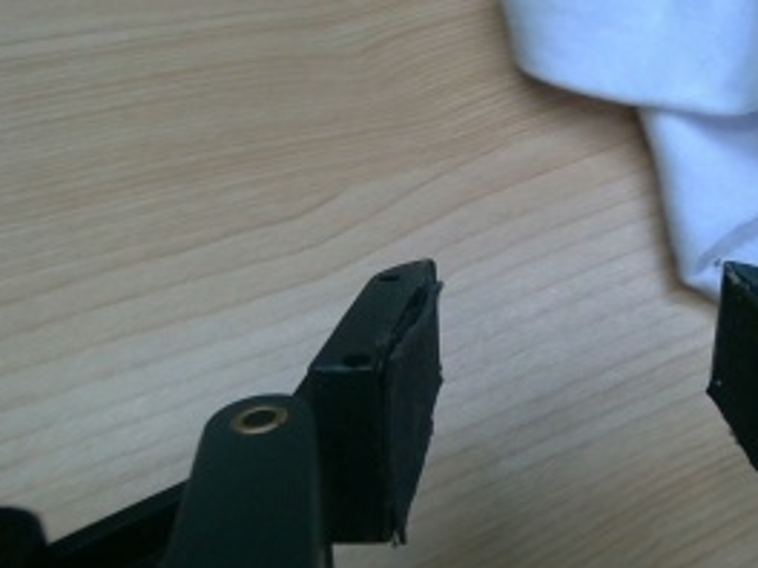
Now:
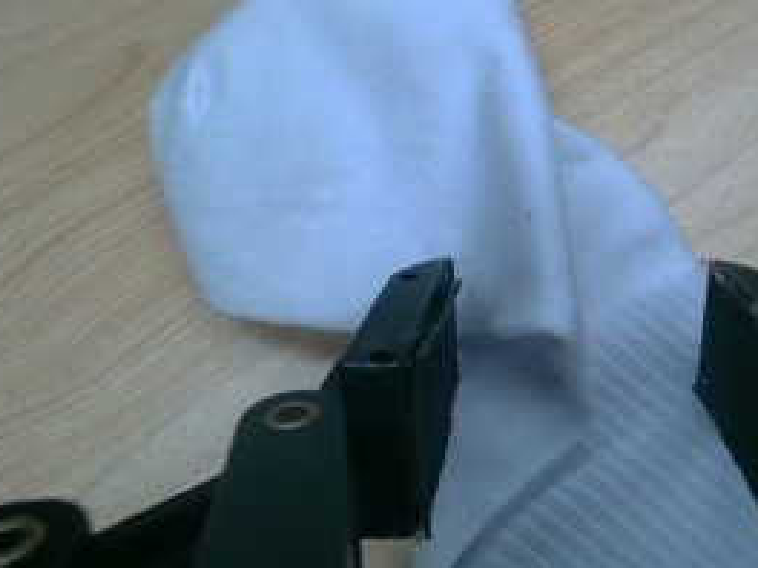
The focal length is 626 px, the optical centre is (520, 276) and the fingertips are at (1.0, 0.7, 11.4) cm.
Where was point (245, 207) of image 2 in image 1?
[581, 14]
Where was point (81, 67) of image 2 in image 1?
out of view
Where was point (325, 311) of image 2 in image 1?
[625, 89]
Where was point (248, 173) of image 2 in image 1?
out of view
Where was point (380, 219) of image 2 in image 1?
[673, 38]
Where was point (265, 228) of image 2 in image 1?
[590, 31]
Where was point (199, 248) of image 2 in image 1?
[541, 33]
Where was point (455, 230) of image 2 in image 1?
[729, 52]
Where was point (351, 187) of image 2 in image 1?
[656, 15]
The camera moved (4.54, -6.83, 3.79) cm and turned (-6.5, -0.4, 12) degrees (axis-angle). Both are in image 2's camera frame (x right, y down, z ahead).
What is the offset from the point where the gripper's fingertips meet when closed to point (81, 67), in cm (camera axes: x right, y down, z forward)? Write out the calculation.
In image 1: out of view, so can't triangulate
Estimated depth ≈ 15.5 cm
Right of the camera = (x - centre x) × depth / focal length = (81 - 520) × 15.5 / 626 = -10.9 cm
Down from the camera = (y - centre y) × depth / focal length = (67 - 276) × 15.5 / 626 = -5.2 cm
Offset = (right, down, depth) - fingertips = (-10.9, -5.2, 15.5) - (1.0, 0.7, 11.4) = (-11.9, -5.9, 4.1) cm
Between the fingers? no
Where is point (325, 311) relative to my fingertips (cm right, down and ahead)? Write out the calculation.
In image 1: (625, 89)
Lens distortion: small
Corrected for the turn = (625, 89) rotated by (6.5, 0.4, -12) degrees = (583, -11)
Shift in y = -11 - 311 = -322 px
Pixels from centre = -11 - 276 = -287 px
Depth = (focal length × move down - pixels from centre × move ahead) / shift = (626 × (-6.83) - (-287) × 3.79) / (-322) = (-4275.58 - (-1087.73)) / (-322) = -3187.85 / (-322) = 9.9 cm
Right of the camera = (x - centre x) × depth / focal length = (325 - 520) × 9.9 / 626 = -3.1 cm
Down from the camera = (y - centre y) × depth / focal length = (311 - 276) × 9.9 / 626 = 0.6 cm
Offset = (right, down, depth) - fingertips = (-3.1, 0.6, 9.9) - (1.0, 0.7, 11.4) = (-4.1, -0.1, -1.5) cm
Between the fingers? maybe
